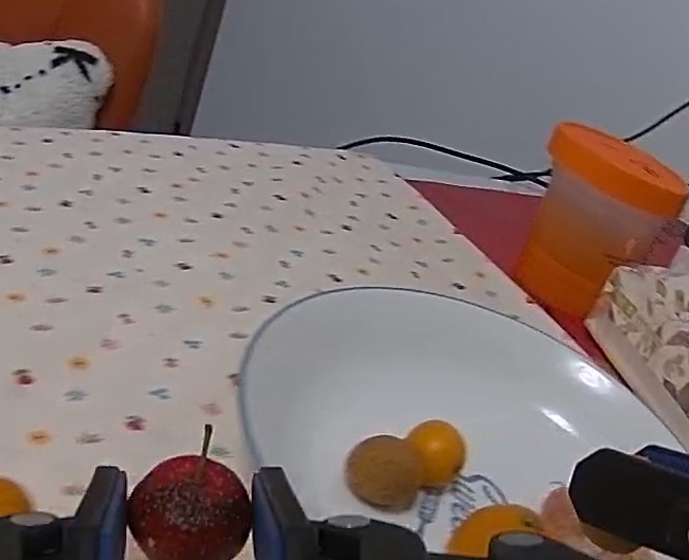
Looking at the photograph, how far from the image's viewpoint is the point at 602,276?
49.5 centimetres

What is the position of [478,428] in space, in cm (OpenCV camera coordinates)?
(6.0, 6.4, 33.8)

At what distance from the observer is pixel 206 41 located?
181.9 cm

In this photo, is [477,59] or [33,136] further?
[477,59]

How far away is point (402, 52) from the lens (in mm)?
1312

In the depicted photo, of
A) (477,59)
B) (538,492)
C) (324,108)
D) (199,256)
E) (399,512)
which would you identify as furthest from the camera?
(324,108)

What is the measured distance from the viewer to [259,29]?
65.47 inches

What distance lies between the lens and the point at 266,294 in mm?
390

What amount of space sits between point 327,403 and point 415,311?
0.071 meters

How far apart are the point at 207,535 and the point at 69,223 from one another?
28.0 cm

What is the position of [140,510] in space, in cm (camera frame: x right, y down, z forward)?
(-3.8, 4.4, 14.2)

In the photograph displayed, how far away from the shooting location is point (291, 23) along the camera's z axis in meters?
1.569

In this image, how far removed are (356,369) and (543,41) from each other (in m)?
0.893

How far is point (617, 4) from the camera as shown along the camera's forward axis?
974 mm

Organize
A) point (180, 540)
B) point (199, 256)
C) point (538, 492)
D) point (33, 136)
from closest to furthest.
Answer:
point (180, 540)
point (538, 492)
point (199, 256)
point (33, 136)

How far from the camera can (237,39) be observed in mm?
1738

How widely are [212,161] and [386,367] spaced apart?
24.2 centimetres

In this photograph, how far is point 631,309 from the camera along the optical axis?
460mm

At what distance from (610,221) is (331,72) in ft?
3.488

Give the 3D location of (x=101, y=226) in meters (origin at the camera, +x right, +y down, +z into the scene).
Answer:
(-0.126, -0.029, 0.397)

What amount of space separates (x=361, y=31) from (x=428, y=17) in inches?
6.71

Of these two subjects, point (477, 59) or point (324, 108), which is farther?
point (324, 108)

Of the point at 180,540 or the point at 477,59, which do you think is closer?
the point at 180,540
